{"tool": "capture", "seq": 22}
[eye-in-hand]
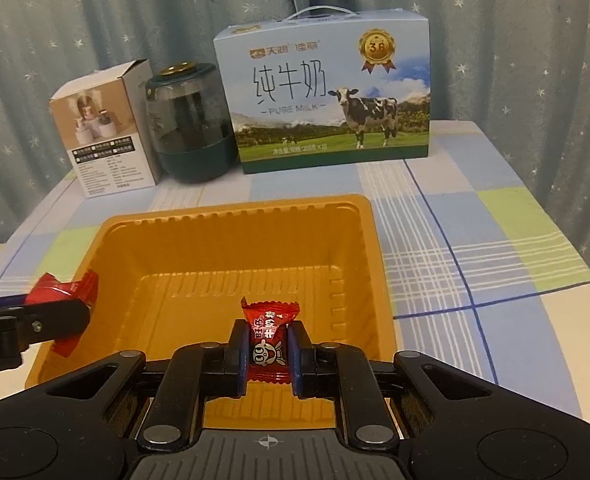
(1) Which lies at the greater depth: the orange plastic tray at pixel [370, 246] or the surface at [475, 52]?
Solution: surface at [475, 52]
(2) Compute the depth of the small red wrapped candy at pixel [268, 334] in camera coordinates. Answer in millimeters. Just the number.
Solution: 133
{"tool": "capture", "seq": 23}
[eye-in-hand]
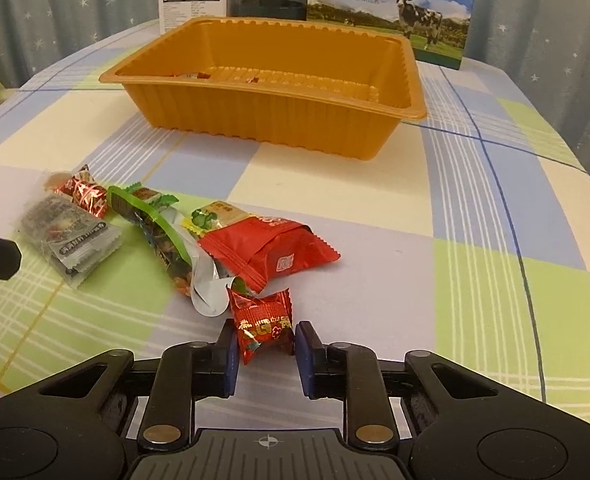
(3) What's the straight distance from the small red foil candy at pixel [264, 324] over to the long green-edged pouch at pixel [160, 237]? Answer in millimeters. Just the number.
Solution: 85
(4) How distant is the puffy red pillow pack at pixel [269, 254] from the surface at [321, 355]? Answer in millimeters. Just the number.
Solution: 91
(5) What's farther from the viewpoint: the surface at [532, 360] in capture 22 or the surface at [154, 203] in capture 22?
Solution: surface at [154, 203] in capture 22
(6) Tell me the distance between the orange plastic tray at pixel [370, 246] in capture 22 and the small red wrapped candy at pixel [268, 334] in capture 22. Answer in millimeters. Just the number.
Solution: 162
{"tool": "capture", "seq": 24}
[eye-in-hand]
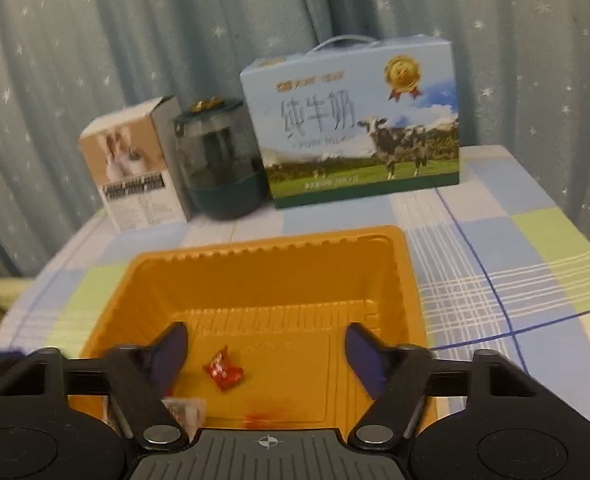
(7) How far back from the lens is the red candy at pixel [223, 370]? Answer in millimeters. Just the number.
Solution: 282
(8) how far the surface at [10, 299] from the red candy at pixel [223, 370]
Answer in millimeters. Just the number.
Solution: 993
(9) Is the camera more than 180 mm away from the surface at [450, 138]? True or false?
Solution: True.
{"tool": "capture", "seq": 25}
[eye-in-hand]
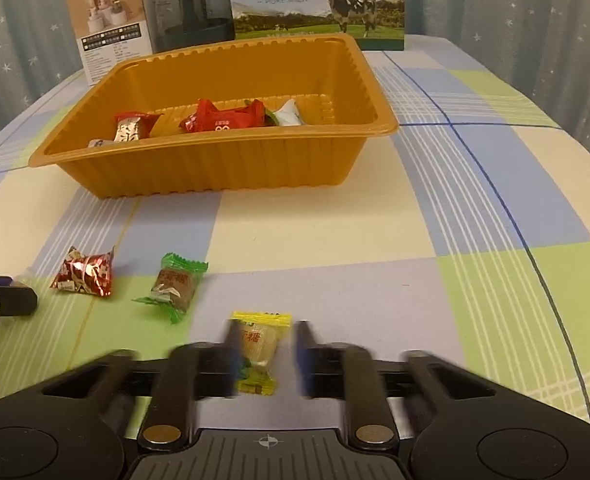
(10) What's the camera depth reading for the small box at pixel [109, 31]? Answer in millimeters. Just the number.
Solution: 468
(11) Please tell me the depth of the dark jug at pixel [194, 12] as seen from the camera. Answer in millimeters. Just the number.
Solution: 461
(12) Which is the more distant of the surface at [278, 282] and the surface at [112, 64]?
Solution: surface at [112, 64]
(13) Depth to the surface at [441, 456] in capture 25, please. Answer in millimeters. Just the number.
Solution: 49
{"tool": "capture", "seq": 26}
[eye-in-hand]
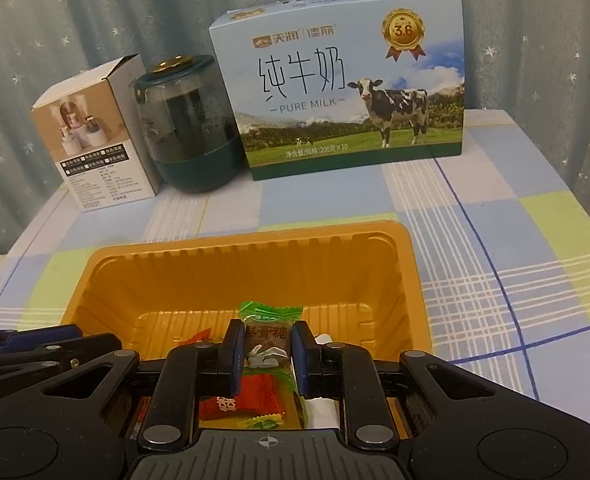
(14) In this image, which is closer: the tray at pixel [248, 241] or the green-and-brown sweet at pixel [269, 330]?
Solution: green-and-brown sweet
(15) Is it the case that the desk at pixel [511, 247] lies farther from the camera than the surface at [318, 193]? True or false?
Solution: False.
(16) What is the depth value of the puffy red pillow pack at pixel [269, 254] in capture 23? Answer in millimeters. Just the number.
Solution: 184
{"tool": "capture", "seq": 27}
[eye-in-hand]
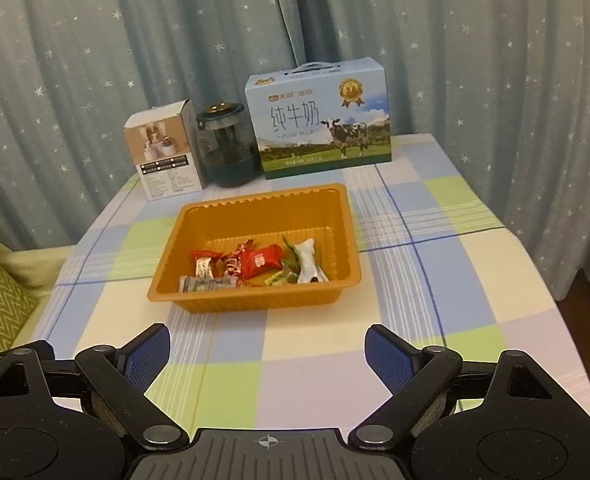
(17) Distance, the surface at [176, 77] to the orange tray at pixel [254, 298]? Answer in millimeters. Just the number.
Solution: 666
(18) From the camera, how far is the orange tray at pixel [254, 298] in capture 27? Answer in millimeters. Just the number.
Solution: 450
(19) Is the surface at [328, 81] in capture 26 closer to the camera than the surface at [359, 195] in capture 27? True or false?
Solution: True.
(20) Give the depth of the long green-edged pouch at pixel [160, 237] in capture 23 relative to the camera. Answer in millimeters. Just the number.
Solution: 187
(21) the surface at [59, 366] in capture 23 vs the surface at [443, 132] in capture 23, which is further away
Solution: surface at [443, 132] in capture 23
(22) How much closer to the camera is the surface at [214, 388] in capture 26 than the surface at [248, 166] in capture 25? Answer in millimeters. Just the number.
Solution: 162
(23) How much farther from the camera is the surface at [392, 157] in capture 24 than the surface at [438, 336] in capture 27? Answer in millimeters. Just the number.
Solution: 68
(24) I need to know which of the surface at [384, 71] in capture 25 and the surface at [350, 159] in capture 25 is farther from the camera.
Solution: surface at [384, 71] in capture 25
